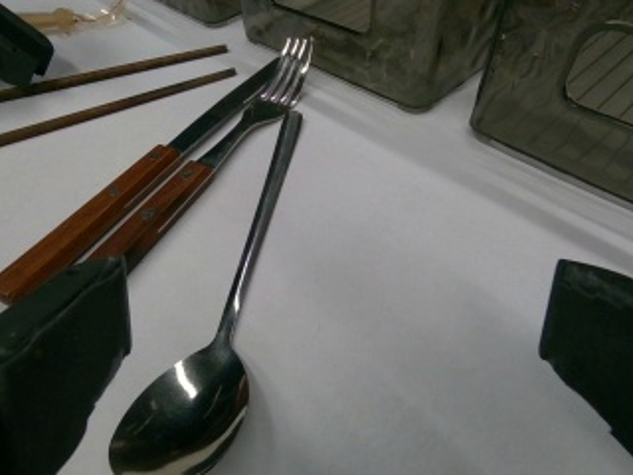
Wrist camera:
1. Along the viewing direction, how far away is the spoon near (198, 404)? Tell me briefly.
The spoon near (198, 404) sits about 11.9 centimetres away.
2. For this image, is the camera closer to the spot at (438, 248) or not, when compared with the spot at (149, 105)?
Yep.
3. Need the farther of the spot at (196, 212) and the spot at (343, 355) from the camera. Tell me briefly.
The spot at (196, 212), by depth.
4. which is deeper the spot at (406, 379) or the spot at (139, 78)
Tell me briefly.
The spot at (139, 78) is more distant.
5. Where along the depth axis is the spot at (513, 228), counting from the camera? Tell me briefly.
Looks like 17.2 centimetres.
